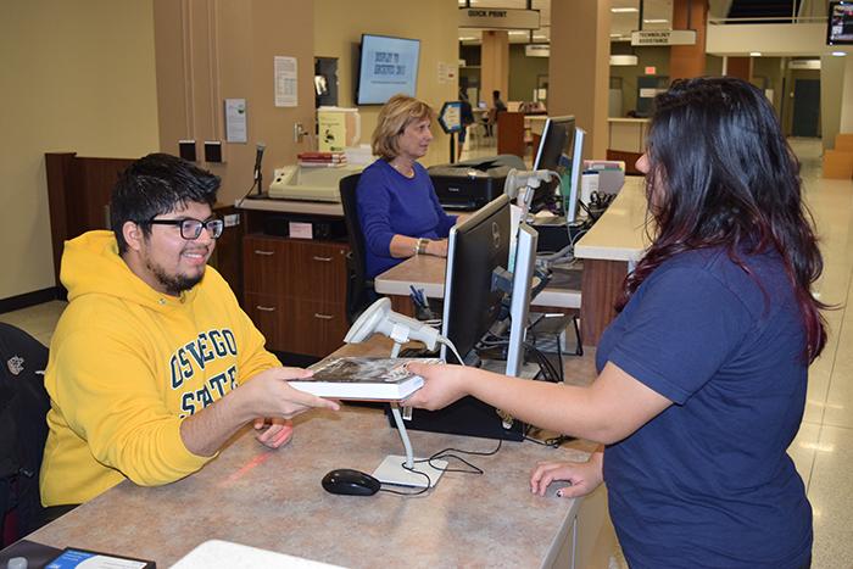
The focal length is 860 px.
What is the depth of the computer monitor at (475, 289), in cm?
190.5
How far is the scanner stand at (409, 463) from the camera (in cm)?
174.9
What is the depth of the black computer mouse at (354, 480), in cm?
165.7
